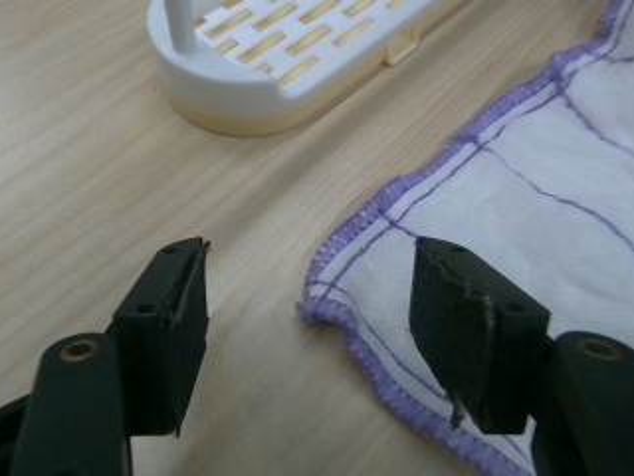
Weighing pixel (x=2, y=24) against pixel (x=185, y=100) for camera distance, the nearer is pixel (x=185, y=100).
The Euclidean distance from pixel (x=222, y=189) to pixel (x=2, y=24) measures 12 centimeters.
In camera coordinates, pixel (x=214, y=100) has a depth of 14 centimeters.
